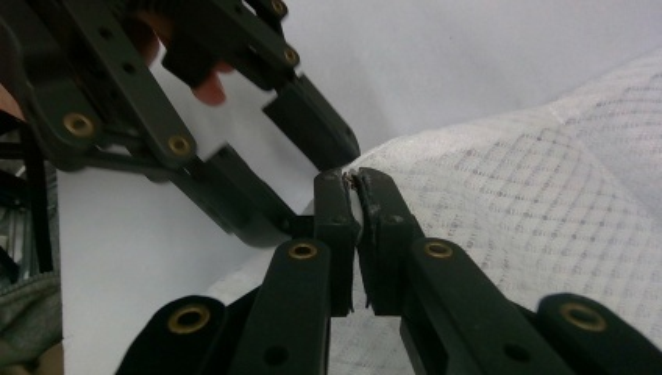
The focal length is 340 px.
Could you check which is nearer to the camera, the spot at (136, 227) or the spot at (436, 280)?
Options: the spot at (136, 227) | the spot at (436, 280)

the spot at (436, 280)

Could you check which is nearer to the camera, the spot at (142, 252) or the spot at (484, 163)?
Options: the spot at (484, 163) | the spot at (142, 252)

the spot at (484, 163)

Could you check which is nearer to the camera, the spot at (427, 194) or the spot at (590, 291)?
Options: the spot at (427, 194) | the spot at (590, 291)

the spot at (590, 291)

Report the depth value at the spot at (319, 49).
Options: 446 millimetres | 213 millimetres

213 millimetres

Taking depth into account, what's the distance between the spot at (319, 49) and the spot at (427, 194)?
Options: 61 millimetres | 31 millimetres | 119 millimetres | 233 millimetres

119 millimetres

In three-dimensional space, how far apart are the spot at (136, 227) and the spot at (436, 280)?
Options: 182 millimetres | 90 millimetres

182 millimetres

